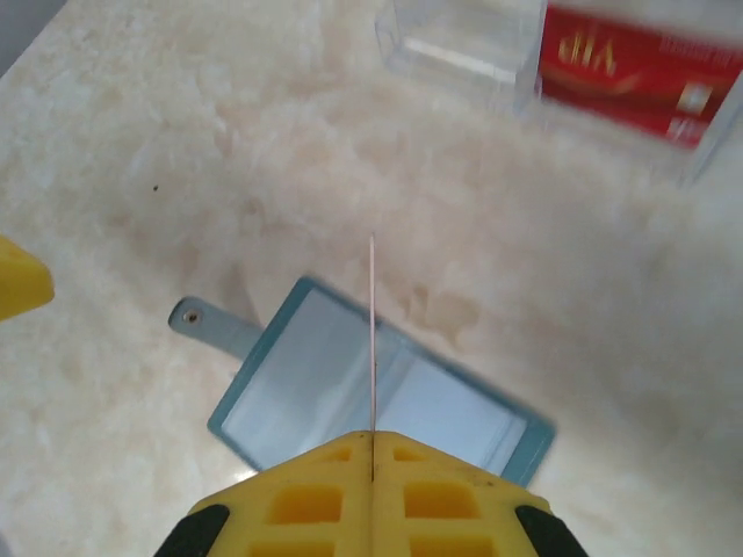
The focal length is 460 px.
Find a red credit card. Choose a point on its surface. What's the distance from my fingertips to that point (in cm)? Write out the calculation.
Where the fingertips would meet: pixel (374, 455), depth ≈ 9.3 cm
Red credit card: pixel (662, 81), depth ≈ 20.7 cm
Forward = object depth − fingertip depth = 20.7 − 9.3 = 11.4 cm
Right of the fingertips ≈ 13.2 cm
Down from the fingertips ≈ -12.8 cm
Distance = √(forward² + right² + down²) = √(11.4² + 13.2² + (-12.8)²) = 21.6 cm
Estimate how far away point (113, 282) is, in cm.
32.2
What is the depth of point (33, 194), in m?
0.382
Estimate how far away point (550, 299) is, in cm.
22.6
